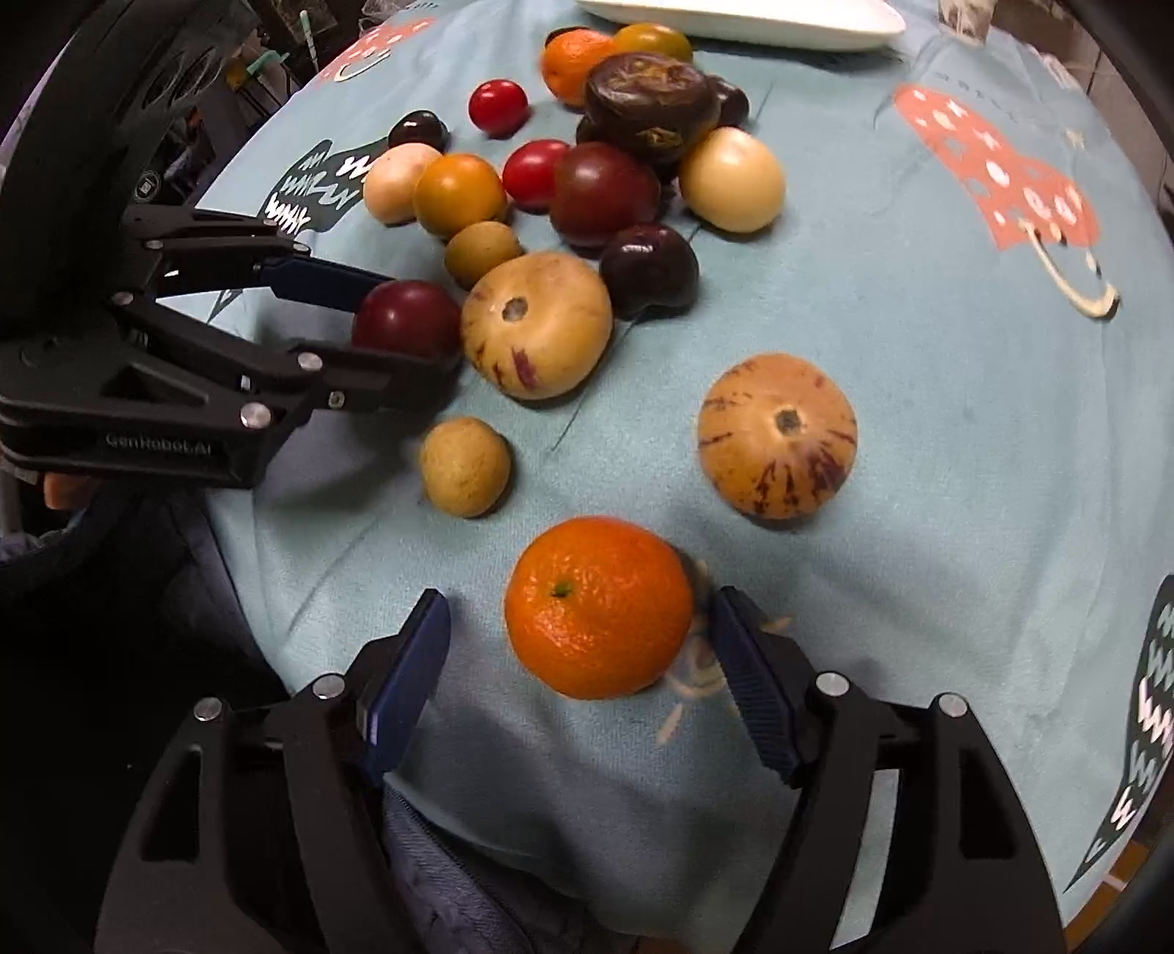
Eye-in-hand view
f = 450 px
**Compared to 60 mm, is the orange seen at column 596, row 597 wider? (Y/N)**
N.

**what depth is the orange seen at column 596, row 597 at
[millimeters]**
91 mm.

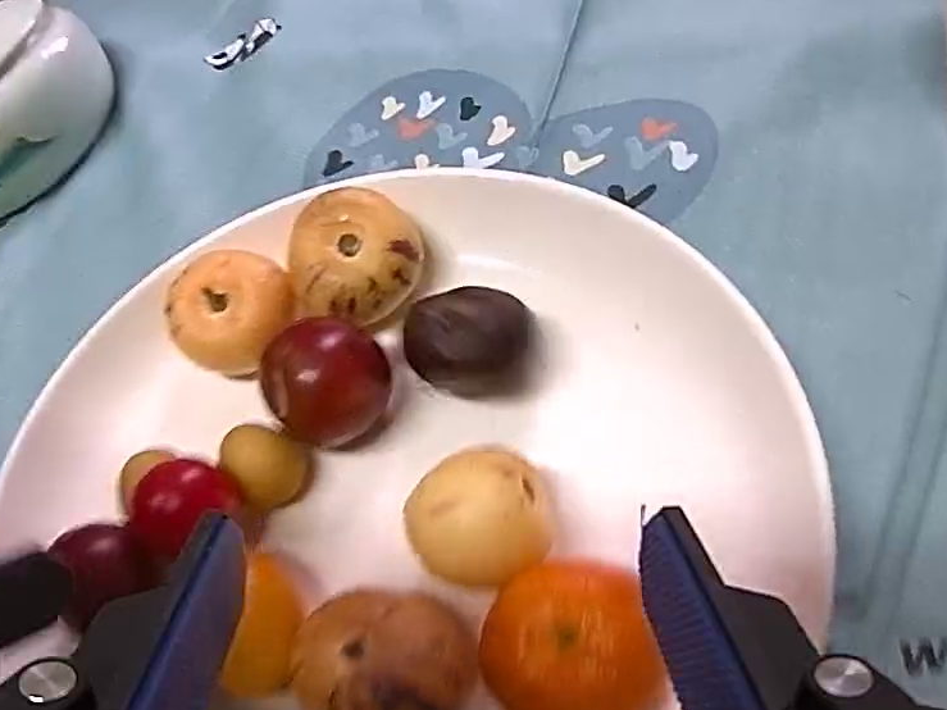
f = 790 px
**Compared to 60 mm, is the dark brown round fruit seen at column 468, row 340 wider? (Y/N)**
N.

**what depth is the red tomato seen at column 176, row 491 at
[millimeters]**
206 mm.

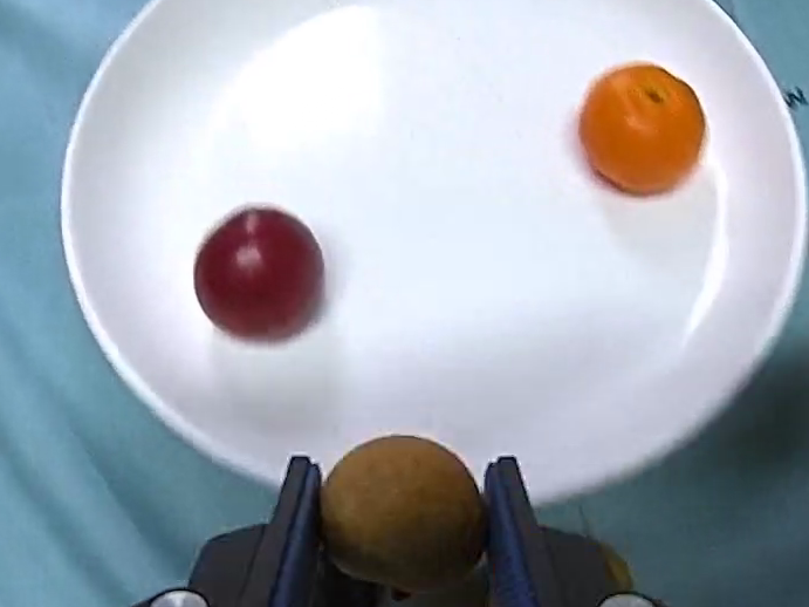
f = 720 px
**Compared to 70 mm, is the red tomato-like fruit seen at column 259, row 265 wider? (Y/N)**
N.

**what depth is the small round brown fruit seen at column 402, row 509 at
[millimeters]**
107 mm.

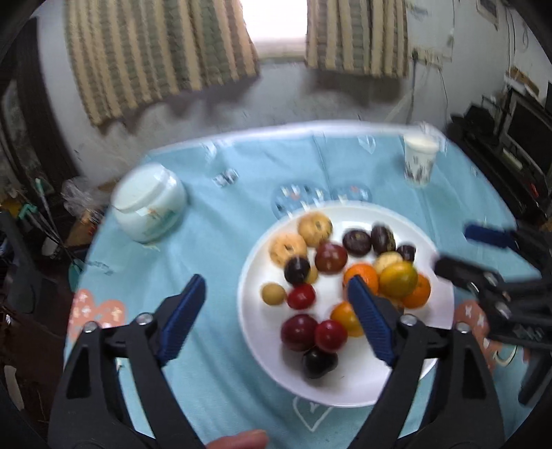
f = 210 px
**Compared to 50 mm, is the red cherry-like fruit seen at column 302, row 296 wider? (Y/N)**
N.

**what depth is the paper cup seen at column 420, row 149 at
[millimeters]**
285 mm.

